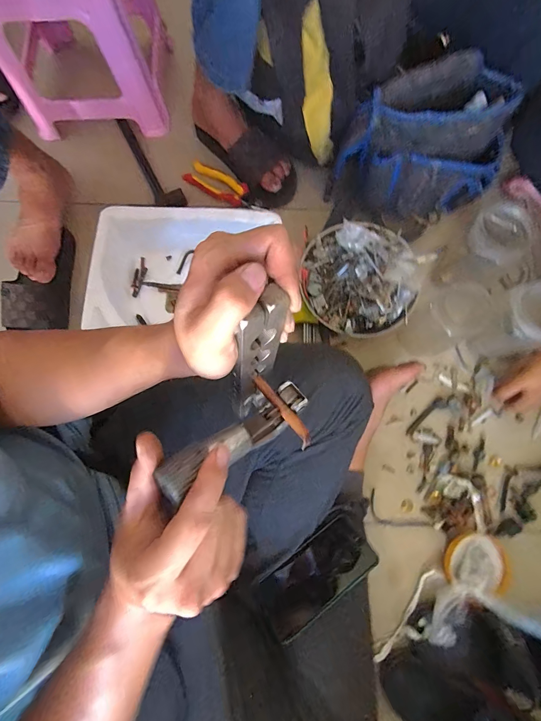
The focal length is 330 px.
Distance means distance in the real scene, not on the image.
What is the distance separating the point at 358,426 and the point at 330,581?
21.3 centimetres

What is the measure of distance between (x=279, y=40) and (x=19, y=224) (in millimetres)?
568

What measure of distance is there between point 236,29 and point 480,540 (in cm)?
88.5

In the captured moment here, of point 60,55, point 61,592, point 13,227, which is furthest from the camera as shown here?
point 60,55

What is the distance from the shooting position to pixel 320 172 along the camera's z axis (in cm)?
66.7

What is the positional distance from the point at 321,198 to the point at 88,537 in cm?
69.5

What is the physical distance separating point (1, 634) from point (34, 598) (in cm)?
3.7

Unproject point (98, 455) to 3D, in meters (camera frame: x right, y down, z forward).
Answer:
(-0.213, 0.118, 0.408)

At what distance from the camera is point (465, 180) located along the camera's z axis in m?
0.582

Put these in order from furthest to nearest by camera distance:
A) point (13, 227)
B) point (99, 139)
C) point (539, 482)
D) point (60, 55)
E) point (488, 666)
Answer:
point (60, 55)
point (99, 139)
point (13, 227)
point (539, 482)
point (488, 666)

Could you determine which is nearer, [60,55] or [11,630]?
[11,630]

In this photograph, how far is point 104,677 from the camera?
0.791ft

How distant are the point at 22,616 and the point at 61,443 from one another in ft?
0.606

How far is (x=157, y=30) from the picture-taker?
2.467 ft

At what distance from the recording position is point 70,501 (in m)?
0.338

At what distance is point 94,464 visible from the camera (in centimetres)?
40.5

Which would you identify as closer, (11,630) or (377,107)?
(11,630)

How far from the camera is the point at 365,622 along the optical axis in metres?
0.411

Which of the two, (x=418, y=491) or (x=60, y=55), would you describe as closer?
(x=418, y=491)

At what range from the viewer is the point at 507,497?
1.832 ft

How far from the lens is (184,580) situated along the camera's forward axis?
198 mm

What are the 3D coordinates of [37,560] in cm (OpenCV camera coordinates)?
(-18.5, 15.9, 26.1)

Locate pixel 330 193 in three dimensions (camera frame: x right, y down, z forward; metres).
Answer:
(0.124, -0.343, 0.676)
